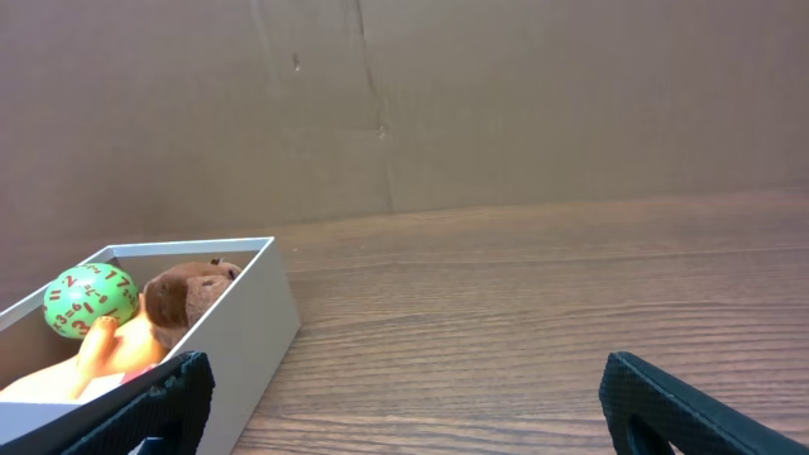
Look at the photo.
If we only count the gripper's forward direction, how far is the green numbered ball from the fingertips?
[A] 141 mm
[B] 210 mm
B

hmm, the green numbered ball... left of my hand or right?
[A] right
[B] left
B

The brown plush toy closer than 100 mm to the fingertips?
[A] No
[B] Yes
A

